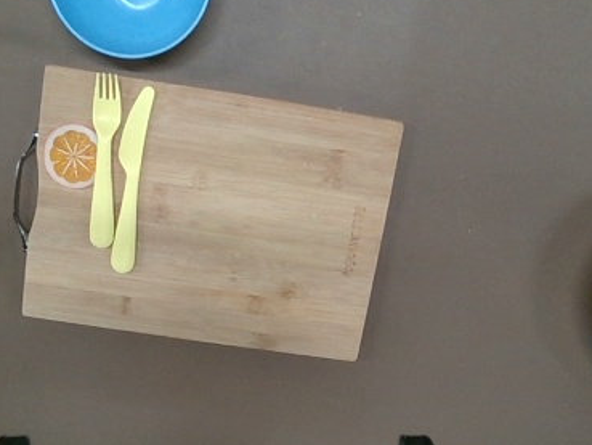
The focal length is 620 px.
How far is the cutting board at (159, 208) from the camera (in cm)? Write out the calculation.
True size ≈ 32.0 cm
Edges: (39, 190), (378, 243)
Size in pixels = √((378 − 39)² + (243 − 190)²) = 343 px
Depth = focal length × true size ÷ size in pixels = 620 × 32.0 ÷ 343 = 57.8 cm
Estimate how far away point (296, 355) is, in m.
0.622
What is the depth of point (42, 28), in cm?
55.6
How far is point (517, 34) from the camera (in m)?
0.576
